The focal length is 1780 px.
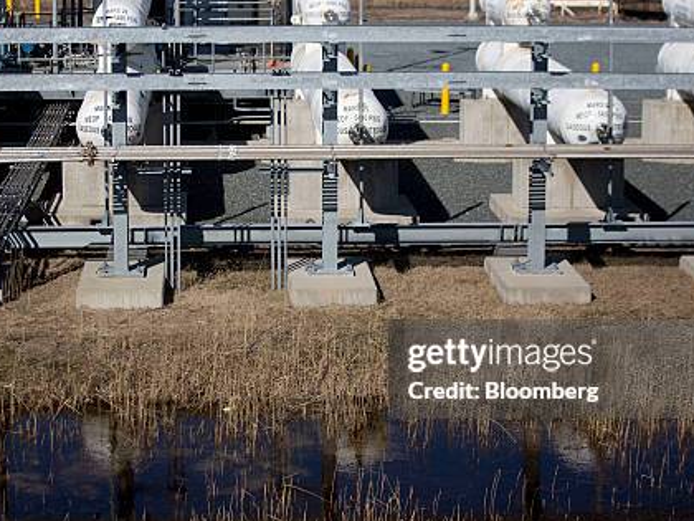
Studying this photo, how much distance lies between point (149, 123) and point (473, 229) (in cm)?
542

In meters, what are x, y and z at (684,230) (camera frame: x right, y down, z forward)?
(3.29, -0.29, 17.47)

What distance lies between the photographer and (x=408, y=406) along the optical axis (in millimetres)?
13529

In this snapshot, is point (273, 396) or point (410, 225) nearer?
point (273, 396)

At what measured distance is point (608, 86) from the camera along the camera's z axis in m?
16.1

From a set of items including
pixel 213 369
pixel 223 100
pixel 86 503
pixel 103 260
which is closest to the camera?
pixel 86 503

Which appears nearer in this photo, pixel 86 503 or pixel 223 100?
pixel 86 503

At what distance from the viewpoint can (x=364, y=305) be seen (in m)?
15.6

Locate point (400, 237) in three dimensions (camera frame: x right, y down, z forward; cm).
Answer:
(52, -22, 1724)

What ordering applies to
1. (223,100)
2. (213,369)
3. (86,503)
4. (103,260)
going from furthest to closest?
(223,100), (103,260), (213,369), (86,503)

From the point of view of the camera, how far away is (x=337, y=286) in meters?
15.7

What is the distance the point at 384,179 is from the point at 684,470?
7366 mm

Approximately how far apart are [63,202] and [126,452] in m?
7.36

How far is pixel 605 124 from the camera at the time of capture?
1852 centimetres

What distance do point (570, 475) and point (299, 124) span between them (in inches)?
410

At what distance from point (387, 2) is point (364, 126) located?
3135 centimetres

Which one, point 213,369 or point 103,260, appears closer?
point 213,369

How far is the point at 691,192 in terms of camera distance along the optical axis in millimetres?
21166

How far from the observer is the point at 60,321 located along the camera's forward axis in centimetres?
1503

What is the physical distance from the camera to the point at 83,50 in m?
25.6

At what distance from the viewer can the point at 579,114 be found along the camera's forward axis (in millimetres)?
18618

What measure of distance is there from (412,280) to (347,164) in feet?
9.37

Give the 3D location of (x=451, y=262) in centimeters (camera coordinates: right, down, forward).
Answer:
(103, 2, 1755)
